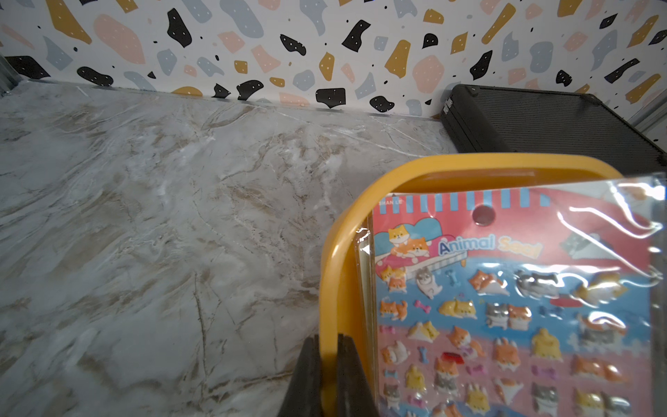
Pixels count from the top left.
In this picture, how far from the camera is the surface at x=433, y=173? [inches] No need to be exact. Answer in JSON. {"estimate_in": 4}
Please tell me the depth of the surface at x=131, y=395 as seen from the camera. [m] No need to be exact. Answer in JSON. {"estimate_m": 0.18}
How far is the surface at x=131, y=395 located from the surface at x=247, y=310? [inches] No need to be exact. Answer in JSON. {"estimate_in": 4}
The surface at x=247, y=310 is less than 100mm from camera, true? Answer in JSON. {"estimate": false}
